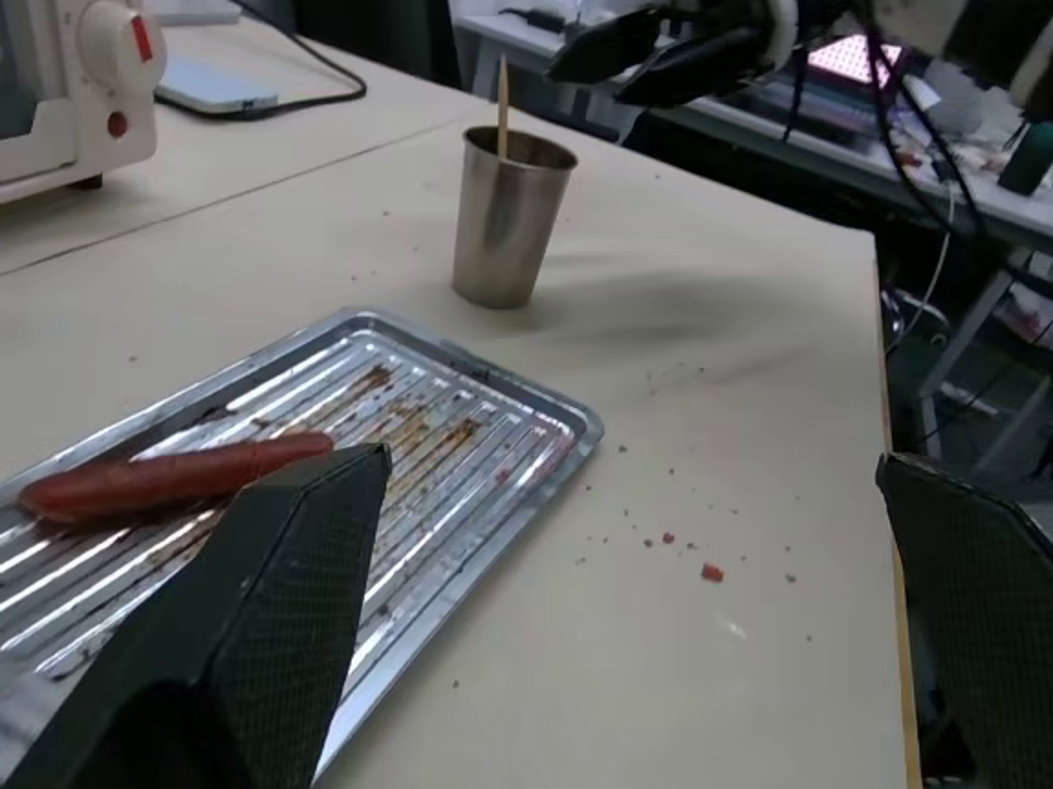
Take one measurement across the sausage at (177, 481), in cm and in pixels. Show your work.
True size: about 1.5 cm
Opposite edges: (173, 454), (180, 499)
Size in the image = sqrt((180 - 173)^2 + (499 - 454)^2) = 46 px
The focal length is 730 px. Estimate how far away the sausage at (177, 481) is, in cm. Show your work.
Depth = focal length * true size / size in the image = 730 * 1.5 / 46 = 23.8 cm
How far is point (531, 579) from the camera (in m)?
0.25
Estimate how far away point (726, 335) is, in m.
0.44
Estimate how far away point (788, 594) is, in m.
0.27
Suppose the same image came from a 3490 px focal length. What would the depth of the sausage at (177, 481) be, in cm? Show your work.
Depth = focal length * true size / size in the image = 3490 * 1.5 / 46 = 113.8 cm
